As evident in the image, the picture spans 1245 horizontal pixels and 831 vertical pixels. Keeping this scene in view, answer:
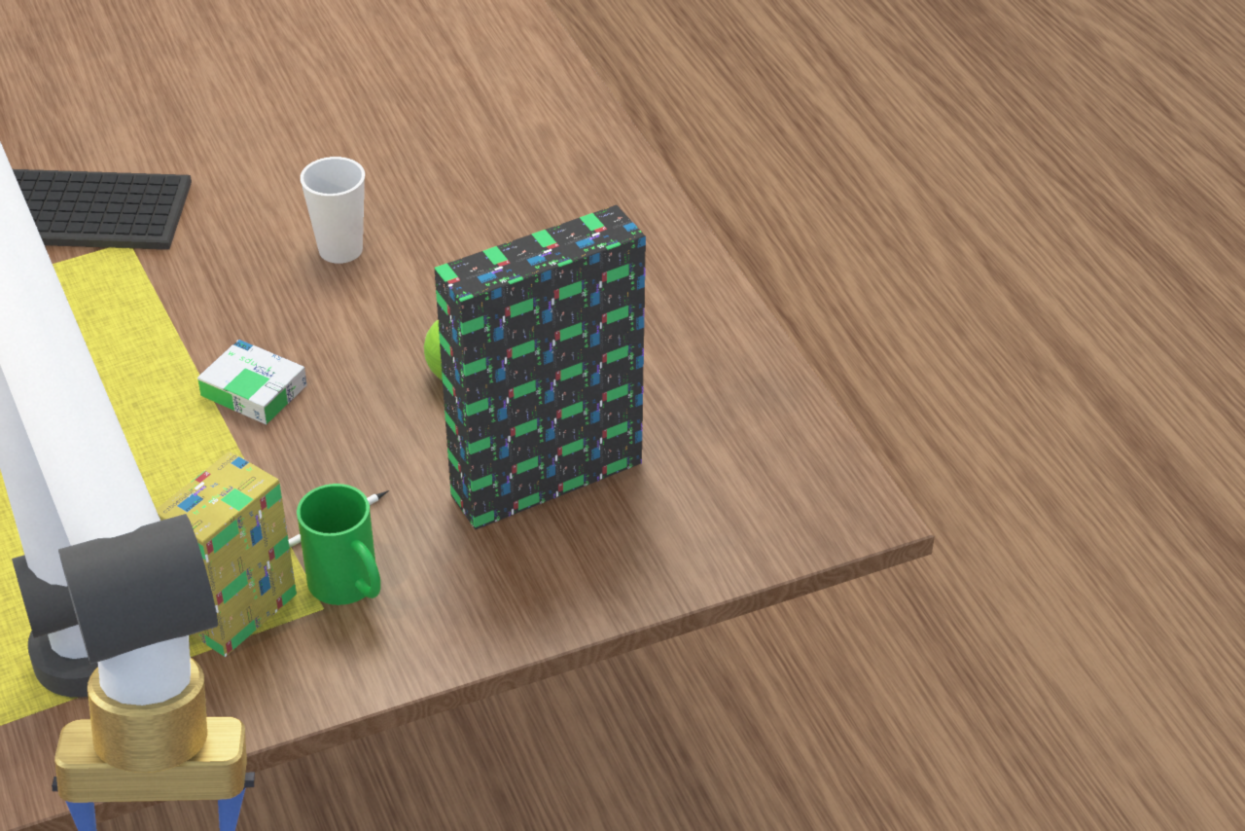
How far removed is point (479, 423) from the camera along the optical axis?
1994 millimetres

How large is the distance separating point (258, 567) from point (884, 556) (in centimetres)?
61.9

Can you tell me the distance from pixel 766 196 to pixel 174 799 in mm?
2520

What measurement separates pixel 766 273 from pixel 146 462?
1632mm

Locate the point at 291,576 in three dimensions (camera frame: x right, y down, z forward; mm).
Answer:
(-320, 156, 2002)

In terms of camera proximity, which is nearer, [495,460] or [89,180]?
[495,460]

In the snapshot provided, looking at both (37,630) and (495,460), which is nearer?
(37,630)

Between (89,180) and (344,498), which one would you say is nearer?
(344,498)

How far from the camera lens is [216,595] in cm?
190.9

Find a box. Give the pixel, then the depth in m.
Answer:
(543, 363), 1.987 m

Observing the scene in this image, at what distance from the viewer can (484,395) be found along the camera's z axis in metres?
1.974

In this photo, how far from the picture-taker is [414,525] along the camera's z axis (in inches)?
82.39

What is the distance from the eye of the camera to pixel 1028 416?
3320 millimetres

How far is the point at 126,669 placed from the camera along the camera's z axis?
1.310 m

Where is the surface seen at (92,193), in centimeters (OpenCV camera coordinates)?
(-62.9, -26.4, 246.1)

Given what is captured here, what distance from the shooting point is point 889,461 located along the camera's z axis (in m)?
3.244

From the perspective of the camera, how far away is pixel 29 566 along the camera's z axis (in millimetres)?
1855

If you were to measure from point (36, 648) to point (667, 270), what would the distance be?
0.848 metres
